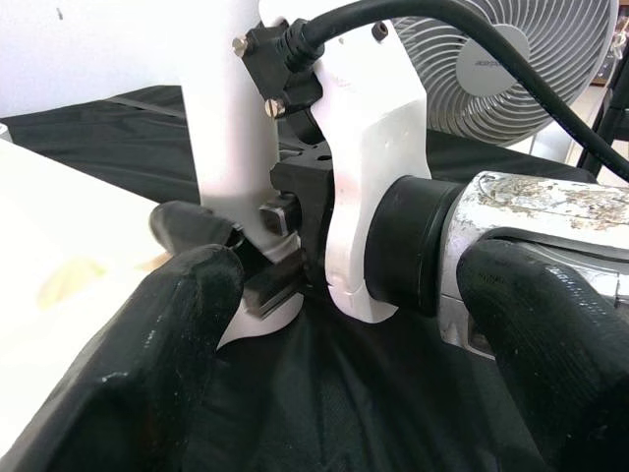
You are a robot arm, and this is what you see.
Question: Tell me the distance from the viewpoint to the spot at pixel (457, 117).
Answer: About 0.453 m.

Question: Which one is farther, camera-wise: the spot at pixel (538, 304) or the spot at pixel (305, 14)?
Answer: Looks like the spot at pixel (305, 14).

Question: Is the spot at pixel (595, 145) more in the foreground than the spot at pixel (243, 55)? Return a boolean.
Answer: false

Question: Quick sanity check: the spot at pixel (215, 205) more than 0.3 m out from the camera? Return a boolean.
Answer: false

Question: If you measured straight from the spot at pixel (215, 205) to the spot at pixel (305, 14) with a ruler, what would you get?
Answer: Approximately 0.085 m.

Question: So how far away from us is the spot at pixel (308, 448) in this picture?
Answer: Roughly 0.151 m.

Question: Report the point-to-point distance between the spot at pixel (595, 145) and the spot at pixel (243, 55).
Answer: Roughly 0.127 m in a straight line.

